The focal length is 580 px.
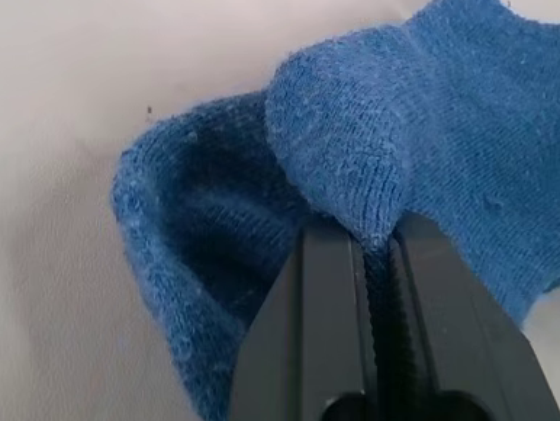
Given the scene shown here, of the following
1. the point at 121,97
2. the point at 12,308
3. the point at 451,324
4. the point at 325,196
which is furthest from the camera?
the point at 121,97

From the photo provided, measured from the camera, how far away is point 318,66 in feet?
0.338

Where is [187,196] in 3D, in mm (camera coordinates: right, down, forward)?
(-17, -3, 109)

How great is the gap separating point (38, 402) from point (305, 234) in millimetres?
59

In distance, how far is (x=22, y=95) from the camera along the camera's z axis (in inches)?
4.96

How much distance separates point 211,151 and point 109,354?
0.043m

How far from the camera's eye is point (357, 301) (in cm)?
7.0

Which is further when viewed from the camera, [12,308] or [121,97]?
[121,97]

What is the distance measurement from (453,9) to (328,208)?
10.9 cm

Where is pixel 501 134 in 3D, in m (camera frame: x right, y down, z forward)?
(0.058, -0.020, 0.146)

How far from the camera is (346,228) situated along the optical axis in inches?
3.27

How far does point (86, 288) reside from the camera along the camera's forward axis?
115 millimetres

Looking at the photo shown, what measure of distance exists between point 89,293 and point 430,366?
0.075 m

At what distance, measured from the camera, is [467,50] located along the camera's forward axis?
0.524ft

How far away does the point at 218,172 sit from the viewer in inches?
4.43

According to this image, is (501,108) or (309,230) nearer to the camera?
(309,230)

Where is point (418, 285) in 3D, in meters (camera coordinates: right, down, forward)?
(0.017, 0.009, 0.071)

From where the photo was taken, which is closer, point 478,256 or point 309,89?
point 309,89

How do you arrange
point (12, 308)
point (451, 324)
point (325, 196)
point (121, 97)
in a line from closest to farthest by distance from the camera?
point (451, 324) → point (325, 196) → point (12, 308) → point (121, 97)

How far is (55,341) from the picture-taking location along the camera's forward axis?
0.109 m

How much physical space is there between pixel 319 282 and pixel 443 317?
1.5 cm

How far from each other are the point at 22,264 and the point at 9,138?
0.091ft

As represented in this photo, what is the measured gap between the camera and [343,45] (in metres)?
0.118
